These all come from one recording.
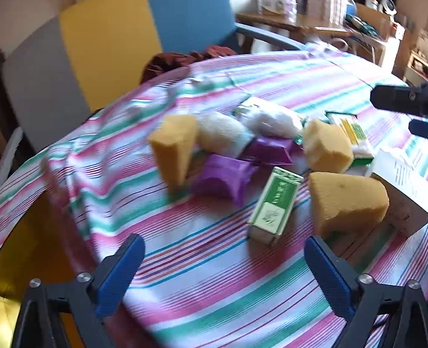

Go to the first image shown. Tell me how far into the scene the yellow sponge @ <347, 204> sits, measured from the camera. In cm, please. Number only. 14.1
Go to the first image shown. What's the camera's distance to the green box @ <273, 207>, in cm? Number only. 17.1
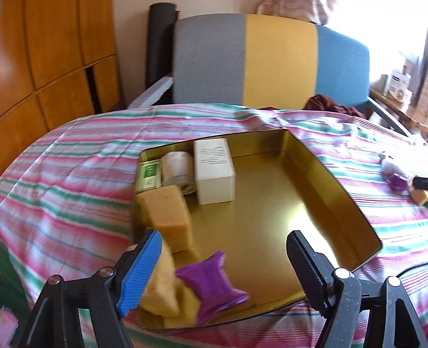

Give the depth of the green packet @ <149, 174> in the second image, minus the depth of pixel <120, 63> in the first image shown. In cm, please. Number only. -36.0
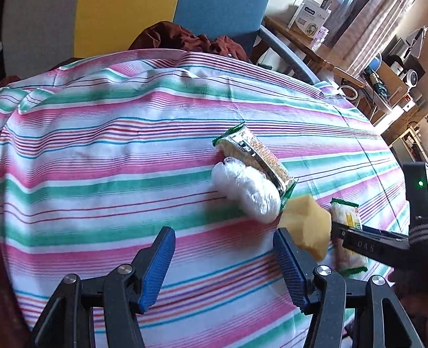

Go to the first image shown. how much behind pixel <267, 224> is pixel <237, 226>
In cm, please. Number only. 3.2
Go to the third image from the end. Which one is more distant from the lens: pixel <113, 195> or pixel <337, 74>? pixel <337, 74>
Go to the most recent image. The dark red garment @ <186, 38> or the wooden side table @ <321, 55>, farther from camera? wooden side table
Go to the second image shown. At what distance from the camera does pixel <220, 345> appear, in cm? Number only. 14.5
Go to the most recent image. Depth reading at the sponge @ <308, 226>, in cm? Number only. 16.9
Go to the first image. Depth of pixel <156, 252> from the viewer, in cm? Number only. 18.4
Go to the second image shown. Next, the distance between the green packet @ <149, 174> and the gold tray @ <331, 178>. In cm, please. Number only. 27.9
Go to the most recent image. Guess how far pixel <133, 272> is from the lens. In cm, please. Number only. 7.4
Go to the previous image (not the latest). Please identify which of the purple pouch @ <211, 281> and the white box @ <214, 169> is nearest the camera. purple pouch
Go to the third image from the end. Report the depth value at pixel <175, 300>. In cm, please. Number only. 15.2
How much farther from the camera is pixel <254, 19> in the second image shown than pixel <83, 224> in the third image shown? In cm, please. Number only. 63.2
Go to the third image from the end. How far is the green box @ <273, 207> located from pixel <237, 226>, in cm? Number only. 4.4
